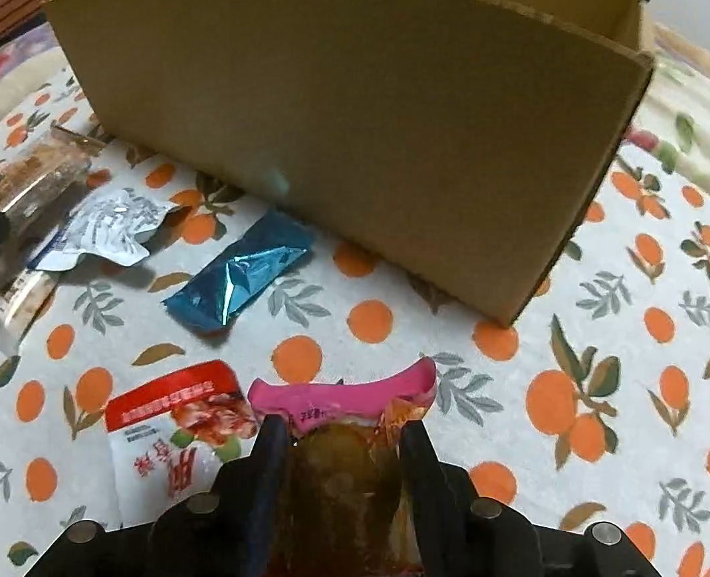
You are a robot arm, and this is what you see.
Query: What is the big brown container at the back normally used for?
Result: A cardboard box is normally used for storing or shipping things.
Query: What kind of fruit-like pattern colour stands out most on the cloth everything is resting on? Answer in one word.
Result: Orange
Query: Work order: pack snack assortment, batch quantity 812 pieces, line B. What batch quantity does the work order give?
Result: 812 pieces
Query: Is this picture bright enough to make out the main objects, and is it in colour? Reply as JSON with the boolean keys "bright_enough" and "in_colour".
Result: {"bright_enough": true, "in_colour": true}
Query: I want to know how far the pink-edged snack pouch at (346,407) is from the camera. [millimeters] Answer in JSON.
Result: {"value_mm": 125}
